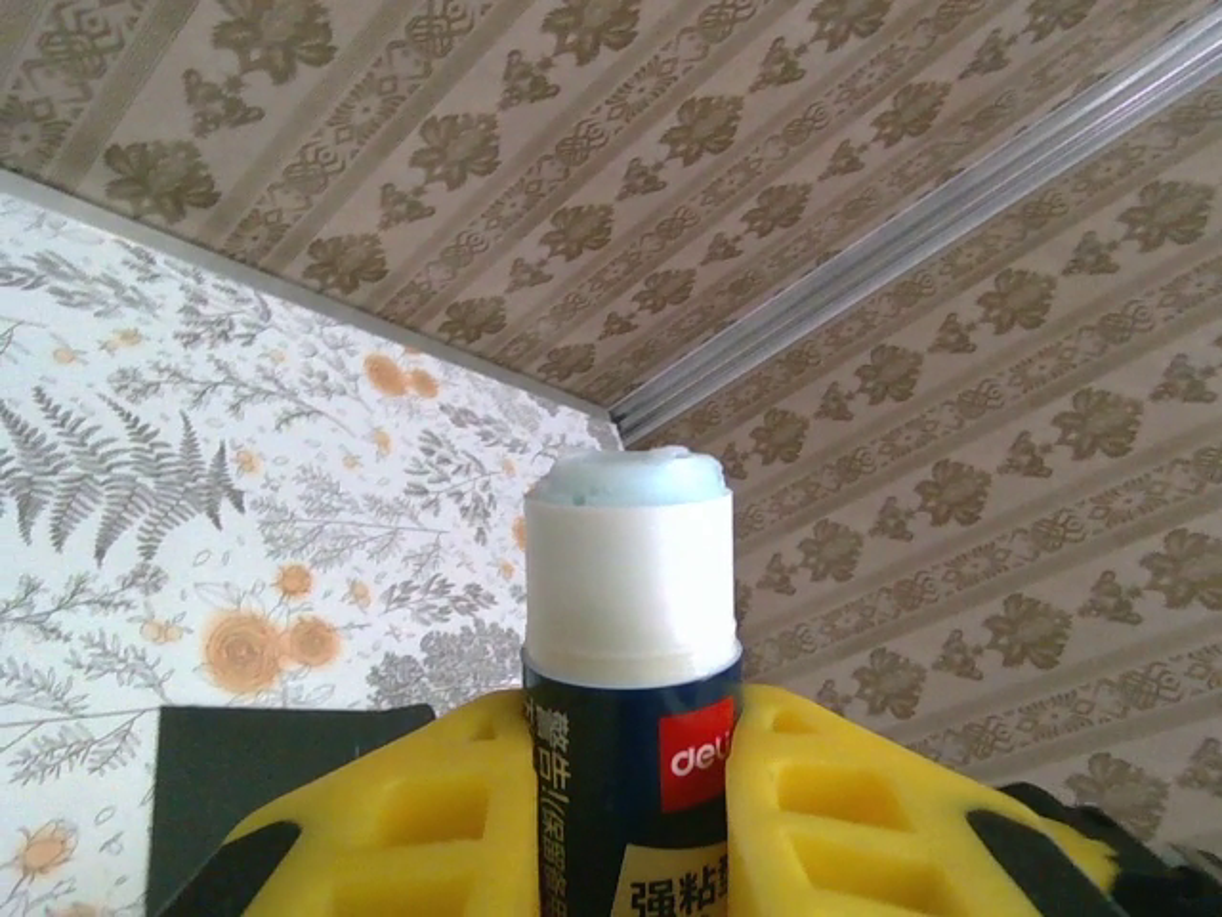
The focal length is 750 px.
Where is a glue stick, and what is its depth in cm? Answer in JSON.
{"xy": [631, 654], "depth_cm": 7.4}
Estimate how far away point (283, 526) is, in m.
0.458
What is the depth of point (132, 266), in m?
0.463
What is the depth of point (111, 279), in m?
0.446
